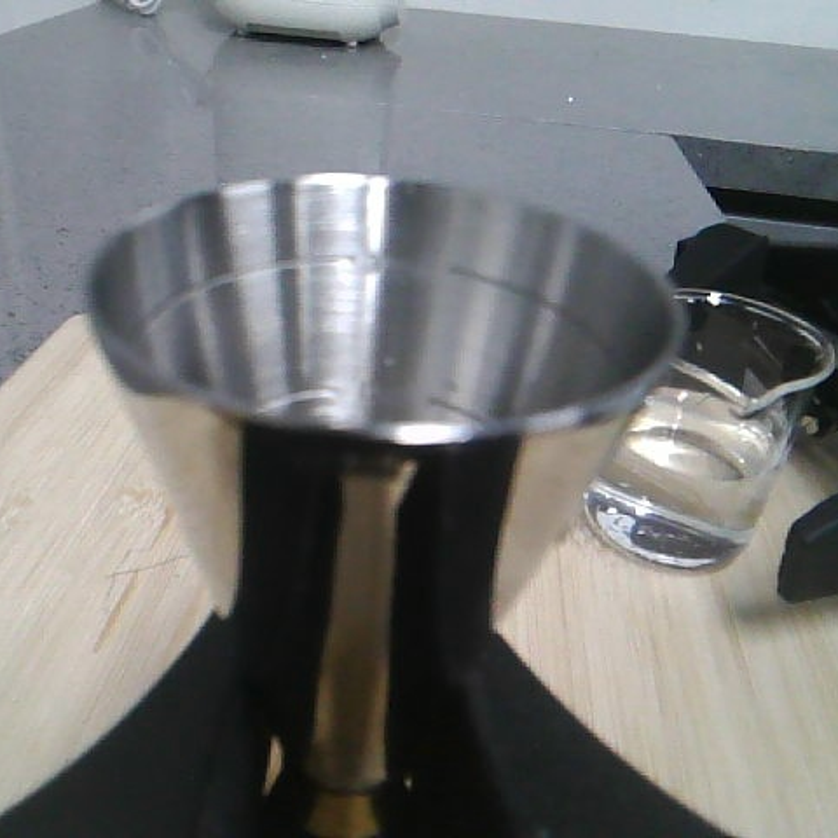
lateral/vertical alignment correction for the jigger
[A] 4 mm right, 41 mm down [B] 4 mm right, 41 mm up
B

